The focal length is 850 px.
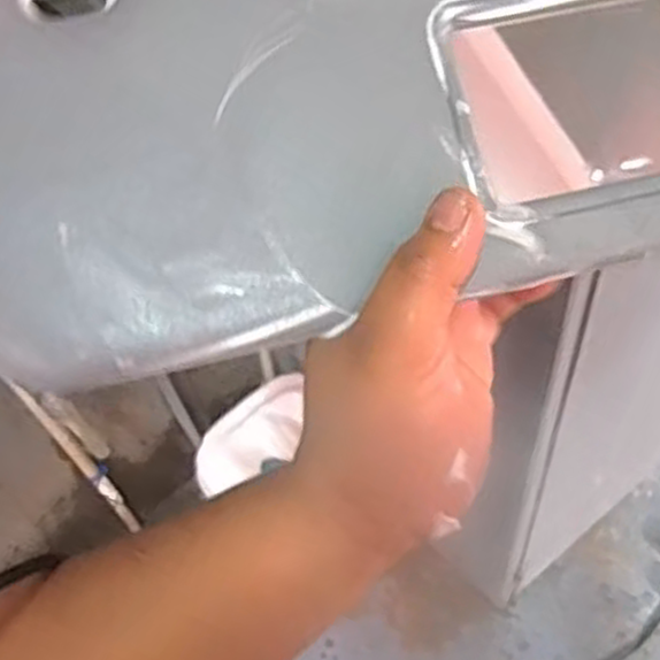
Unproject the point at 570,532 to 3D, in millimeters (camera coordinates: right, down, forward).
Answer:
(422, 355, 1452)

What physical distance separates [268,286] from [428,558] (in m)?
1.375

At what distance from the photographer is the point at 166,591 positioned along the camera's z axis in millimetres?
325

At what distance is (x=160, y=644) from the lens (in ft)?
1.085

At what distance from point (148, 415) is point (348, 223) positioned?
115.8 cm

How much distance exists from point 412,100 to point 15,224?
5.56 inches

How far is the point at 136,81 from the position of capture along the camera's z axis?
0.307 m

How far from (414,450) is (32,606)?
17.1 centimetres

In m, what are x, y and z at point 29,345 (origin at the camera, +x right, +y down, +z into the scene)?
(-0.097, 0.005, 0.292)

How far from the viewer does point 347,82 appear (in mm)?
308

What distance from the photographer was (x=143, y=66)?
1.011 ft

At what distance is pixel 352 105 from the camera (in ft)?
1.005

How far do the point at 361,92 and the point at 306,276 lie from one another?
0.070 meters

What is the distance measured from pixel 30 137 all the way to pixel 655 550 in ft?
4.912

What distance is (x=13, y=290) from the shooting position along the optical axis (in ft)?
0.966

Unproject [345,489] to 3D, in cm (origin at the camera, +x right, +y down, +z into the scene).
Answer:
(0.6, 5.6, 30.0)

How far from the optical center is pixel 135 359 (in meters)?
0.294

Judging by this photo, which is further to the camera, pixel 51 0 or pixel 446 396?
pixel 51 0

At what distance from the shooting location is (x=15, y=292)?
294mm
